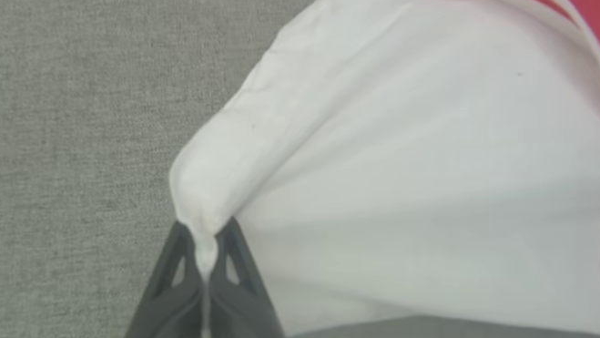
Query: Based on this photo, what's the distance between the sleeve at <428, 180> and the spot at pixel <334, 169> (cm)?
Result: approx. 3.1 centimeters
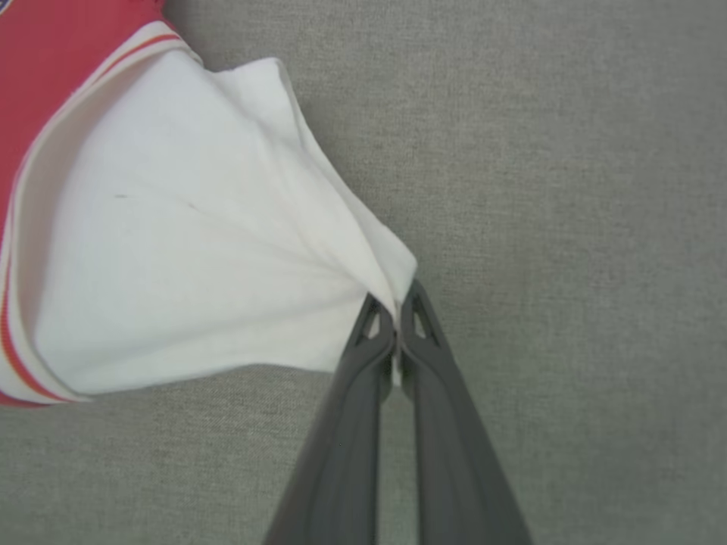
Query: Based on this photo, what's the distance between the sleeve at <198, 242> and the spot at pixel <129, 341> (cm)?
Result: approx. 4.2 centimeters
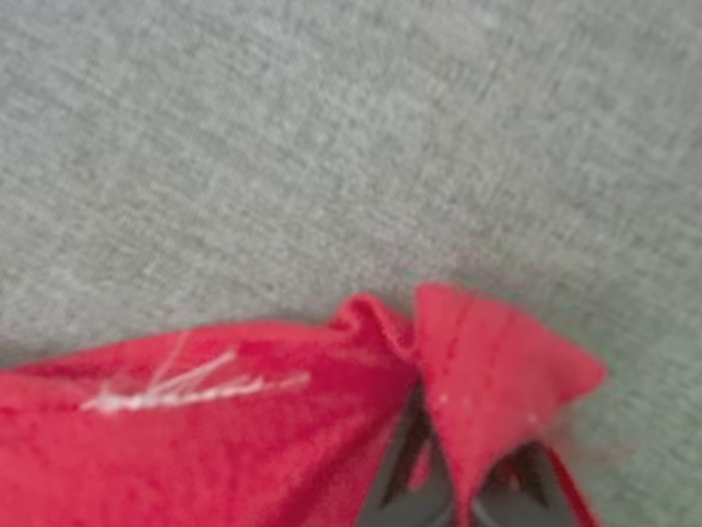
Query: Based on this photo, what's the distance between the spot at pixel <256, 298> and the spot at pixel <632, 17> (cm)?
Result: approx. 5.9 centimeters
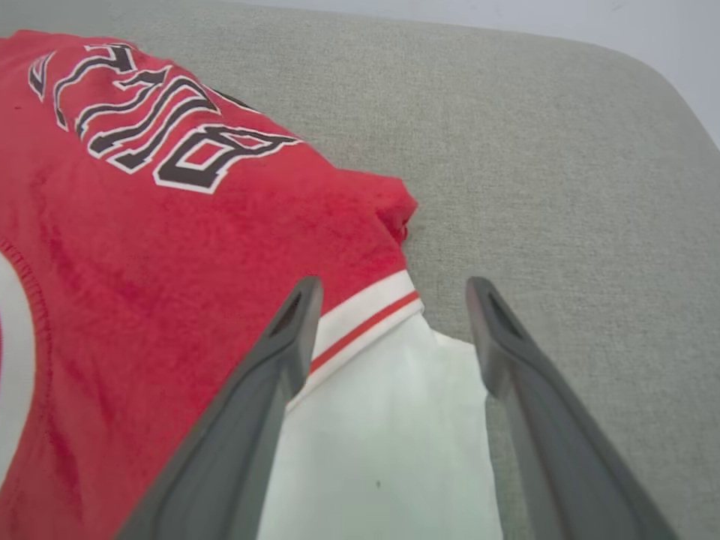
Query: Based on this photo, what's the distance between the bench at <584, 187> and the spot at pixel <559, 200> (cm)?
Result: approx. 2.5 centimeters
